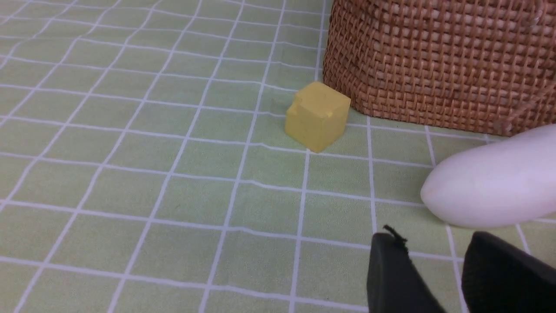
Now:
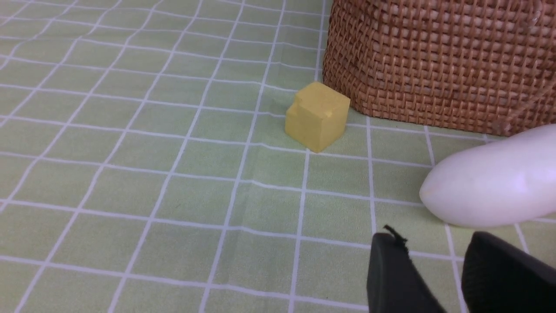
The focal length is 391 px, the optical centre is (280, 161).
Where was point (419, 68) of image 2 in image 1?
[420, 67]
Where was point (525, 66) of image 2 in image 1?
[527, 65]
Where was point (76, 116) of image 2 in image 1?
[75, 116]
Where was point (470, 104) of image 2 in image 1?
[471, 104]
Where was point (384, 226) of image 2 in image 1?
[384, 226]
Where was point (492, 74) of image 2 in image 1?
[493, 73]
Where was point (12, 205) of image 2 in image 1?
[10, 205]
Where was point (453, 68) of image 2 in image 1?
[454, 68]
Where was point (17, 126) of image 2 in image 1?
[16, 126]
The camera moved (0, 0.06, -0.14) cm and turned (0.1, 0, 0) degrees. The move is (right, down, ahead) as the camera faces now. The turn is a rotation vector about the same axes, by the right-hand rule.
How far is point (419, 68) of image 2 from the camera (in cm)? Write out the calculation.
Same point in image 1: (420, 67)
Lens distortion: small
Without the rotation = (420, 67) rotated by (-0.1, 0, 0) degrees = (420, 68)
Parallax in x = 420 - 419 = 1 px, too small to triangulate
Depth ~ 29.1 cm
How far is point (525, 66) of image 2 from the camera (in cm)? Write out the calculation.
Same point in image 1: (527, 65)
Lens distortion: small
Without the rotation = (527, 65) rotated by (-0.1, 0, 0) degrees = (527, 66)
Parallax in x = 527 - 525 = 2 px, too small to triangulate
Depth ~ 27.6 cm
